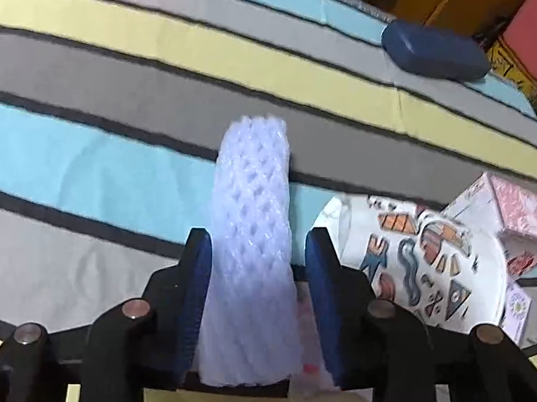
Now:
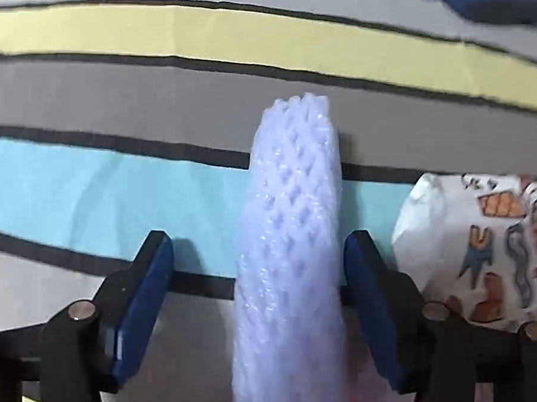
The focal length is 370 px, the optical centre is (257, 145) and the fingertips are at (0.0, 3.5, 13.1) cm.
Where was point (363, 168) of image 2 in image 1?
[302, 175]
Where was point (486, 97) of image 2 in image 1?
[409, 135]
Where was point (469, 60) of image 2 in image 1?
[399, 103]
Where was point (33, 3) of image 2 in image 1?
out of view
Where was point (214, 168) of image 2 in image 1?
[186, 157]
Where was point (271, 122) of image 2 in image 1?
[239, 133]
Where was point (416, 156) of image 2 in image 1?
[346, 173]
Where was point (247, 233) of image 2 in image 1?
[217, 216]
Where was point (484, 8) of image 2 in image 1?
[419, 62]
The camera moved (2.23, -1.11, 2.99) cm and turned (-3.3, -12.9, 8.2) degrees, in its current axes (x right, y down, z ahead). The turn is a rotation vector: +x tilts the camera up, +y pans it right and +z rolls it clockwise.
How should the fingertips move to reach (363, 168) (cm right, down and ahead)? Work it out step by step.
Same point in image 1: (302, 175)
Lens distortion: small
Corrected for the turn = (302, 175) rotated by (3.3, 12.9, -8.2) degrees = (393, 141)
Disparity in x = 393 − 363 = 30 px
Pixels from centre = 393 − 257 = 136 px
Depth = (focal length × move right − pixels from centre × move ahead) ÷ disparity = (370 × 2.23 − 136 × 2.99) ÷ 30 = (825.1 − 406.64) ÷ 30 = 418.46 ÷ 30 = 13.9 cm
Right of the camera = (x − centre x) × depth ÷ focal length = (363 − 257) × 13.9 ÷ 370 = 4.0 cm
Down from the camera = (y − centre y) × depth ÷ focal length = (168 − 145) × 13.9 ÷ 370 = 0.9 cm
Offset = (right, down, depth) − fingertips = (4.0, 0.9, 13.9) − (0.0, 3.5, 13.1) = (4.0, -2.6, 0.8) cm
Between the fingers? no
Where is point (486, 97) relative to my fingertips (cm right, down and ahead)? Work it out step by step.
Same point in image 1: (409, 135)
Lens distortion: too large to triangulate
Depth ≈ 17.7 cm
Right of the camera ≈ 12.8 cm
Down from the camera ≈ -2.6 cm
Offset = (right, down, depth) − fingertips = (12.8, -2.6, 17.7) − (0.0, 3.5, 13.1) = (12.8, -6.1, 4.6) cm
Between the fingers? no
